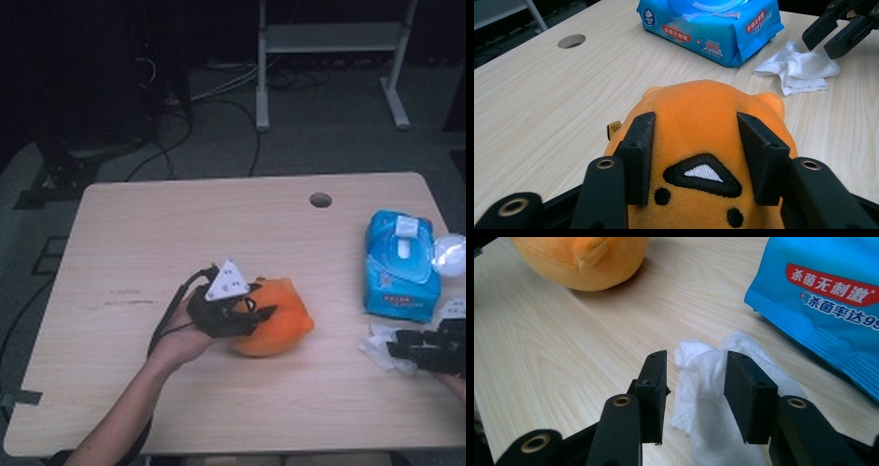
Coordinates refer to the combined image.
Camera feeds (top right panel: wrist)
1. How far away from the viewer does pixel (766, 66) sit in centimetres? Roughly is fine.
27
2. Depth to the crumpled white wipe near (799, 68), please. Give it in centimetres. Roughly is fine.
24
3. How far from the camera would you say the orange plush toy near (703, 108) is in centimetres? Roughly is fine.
10
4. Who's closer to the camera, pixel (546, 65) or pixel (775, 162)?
pixel (775, 162)
